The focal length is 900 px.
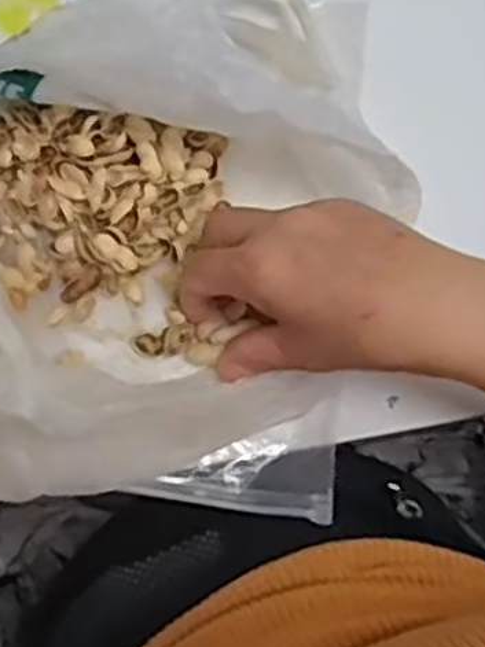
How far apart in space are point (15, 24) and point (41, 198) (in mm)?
133

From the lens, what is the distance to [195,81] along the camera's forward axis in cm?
38.9

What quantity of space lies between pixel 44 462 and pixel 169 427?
0.058 meters

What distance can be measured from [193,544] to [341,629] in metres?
0.152

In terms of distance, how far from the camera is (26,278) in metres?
0.429

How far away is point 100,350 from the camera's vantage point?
0.440m

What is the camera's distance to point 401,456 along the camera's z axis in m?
0.598

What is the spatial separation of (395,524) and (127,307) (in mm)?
163

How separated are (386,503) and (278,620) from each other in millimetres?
93

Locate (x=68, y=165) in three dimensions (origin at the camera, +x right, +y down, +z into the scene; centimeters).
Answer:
(-8.8, -7.9, 43.9)

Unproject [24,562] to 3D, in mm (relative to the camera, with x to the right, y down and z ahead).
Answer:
(-140, 151, 574)

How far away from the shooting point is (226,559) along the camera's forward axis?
0.502 metres

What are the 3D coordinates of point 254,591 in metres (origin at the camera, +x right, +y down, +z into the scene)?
(0.004, 0.115, 0.404)

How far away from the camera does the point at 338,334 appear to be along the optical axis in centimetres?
36.9

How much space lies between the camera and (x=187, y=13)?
0.437 m

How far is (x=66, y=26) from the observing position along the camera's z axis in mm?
422

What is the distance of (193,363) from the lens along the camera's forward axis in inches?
17.42

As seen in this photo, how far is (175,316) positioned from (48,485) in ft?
0.334
